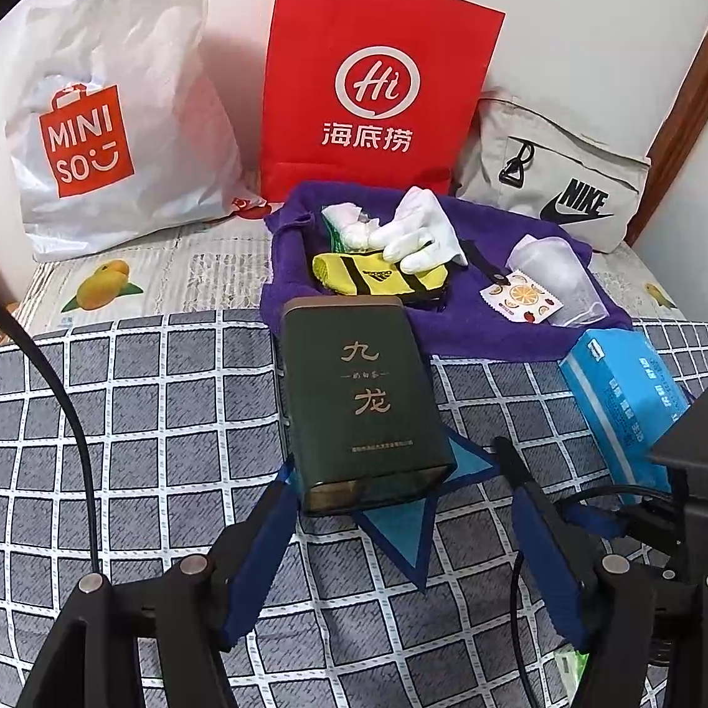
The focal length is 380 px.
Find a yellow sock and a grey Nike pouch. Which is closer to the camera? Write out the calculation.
Yellow sock: pixel (380, 274), depth ≈ 31.7 cm
Grey Nike pouch: pixel (554, 175), depth ≈ 41.0 cm
Compare the depths: 31.7 < 41.0
Closer to the camera: yellow sock
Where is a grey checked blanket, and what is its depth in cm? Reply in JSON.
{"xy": [99, 430], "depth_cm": 19.8}
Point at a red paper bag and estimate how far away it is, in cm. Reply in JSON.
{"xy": [377, 88], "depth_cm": 29.7}
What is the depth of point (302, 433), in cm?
18.2
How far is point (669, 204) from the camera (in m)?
0.593
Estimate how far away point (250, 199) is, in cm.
37.2
